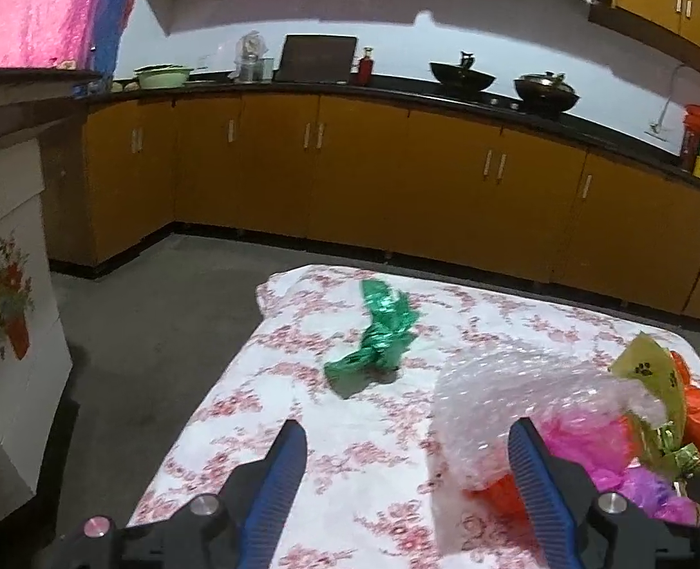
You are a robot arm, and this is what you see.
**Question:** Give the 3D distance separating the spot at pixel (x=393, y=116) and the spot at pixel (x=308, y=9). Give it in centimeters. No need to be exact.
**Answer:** 104 centimeters

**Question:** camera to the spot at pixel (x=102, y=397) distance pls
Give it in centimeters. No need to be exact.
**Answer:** 91 centimeters

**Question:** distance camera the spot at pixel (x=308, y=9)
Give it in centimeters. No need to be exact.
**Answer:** 186 centimeters

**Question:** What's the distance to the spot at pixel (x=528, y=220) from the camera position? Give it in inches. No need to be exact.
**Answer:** 61 inches

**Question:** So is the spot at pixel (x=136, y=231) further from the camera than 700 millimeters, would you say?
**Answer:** yep

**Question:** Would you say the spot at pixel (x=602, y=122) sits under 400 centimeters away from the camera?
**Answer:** yep

